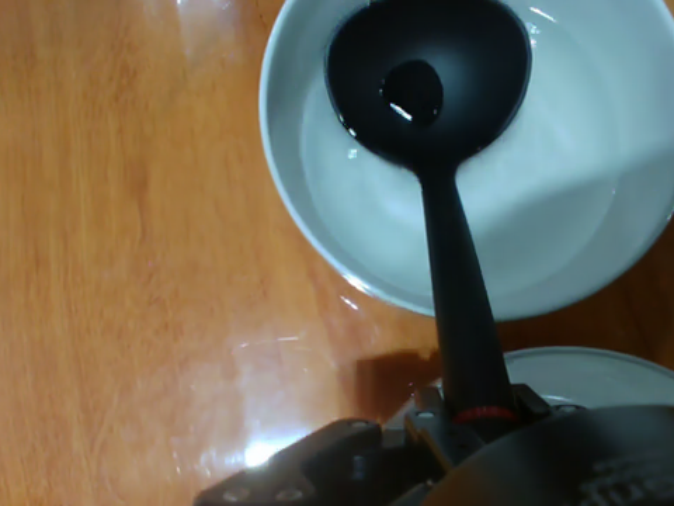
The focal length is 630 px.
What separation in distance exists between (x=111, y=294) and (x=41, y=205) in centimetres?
6.0

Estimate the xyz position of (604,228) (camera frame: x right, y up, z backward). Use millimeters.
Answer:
(126, 12, -294)

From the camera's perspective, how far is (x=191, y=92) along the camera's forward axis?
34.7 centimetres

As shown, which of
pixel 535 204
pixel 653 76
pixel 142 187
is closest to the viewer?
pixel 653 76

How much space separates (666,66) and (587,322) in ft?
0.418

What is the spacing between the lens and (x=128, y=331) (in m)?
0.327

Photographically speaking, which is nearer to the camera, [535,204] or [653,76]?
[653,76]

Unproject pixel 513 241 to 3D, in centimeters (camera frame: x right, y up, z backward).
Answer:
(8.7, 0.6, -31.0)

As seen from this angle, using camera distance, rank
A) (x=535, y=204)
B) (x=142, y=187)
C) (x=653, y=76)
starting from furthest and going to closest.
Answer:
(x=142, y=187)
(x=535, y=204)
(x=653, y=76)

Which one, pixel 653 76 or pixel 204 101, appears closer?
pixel 653 76

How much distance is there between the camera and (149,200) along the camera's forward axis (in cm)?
33.8

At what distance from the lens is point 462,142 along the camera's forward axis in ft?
0.965

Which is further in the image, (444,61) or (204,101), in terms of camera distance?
(204,101)

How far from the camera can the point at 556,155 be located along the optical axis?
1.043 feet

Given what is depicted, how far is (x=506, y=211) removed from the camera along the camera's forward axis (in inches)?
12.40

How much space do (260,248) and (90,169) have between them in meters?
0.099

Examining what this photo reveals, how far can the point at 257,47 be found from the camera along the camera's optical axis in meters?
0.351

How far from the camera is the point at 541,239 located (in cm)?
30.7

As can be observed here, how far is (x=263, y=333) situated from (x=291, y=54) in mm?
137

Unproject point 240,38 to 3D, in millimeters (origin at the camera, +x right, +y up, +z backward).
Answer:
(-52, 117, -352)

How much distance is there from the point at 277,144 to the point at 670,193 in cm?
16.6

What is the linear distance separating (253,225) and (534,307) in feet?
0.499

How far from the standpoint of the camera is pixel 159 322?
0.327 metres
